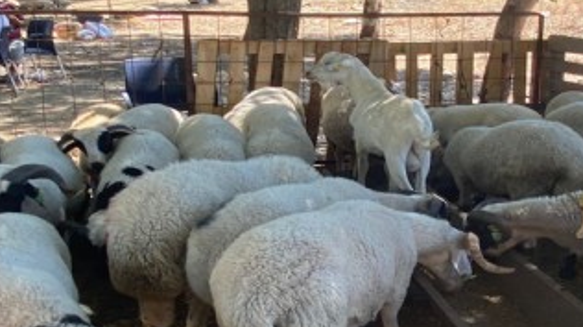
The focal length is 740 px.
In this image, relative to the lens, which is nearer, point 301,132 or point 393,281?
point 393,281

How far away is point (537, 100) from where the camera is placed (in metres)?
8.99

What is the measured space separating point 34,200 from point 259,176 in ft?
4.93

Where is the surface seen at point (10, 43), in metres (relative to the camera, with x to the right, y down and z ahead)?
(-5.38, -2.30, 14.94)

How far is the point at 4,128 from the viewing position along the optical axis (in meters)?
11.5

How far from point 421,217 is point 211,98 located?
422 centimetres

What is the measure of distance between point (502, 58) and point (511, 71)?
214mm

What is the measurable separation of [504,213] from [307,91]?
4.48 m

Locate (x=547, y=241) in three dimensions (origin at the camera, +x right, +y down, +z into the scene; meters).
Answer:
(2.21, 0.67, 6.27)

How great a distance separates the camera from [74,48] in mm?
21672

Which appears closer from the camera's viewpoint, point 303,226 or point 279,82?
point 303,226

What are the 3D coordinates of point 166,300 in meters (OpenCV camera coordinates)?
(-0.75, 0.83, 4.61)

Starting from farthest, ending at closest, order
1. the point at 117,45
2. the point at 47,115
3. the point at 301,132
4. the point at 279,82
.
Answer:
the point at 117,45
the point at 47,115
the point at 279,82
the point at 301,132

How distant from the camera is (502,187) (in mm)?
6079

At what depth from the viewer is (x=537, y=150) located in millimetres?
5806

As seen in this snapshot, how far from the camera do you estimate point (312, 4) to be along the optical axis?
4007 centimetres

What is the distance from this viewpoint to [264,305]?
10.7 ft

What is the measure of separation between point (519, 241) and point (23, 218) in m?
3.11

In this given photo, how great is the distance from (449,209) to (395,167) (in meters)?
1.14

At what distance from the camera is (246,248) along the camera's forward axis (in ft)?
11.5

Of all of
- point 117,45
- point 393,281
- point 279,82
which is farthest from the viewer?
point 117,45

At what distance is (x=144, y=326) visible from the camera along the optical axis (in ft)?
15.4

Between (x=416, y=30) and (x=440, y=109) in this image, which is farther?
(x=416, y=30)
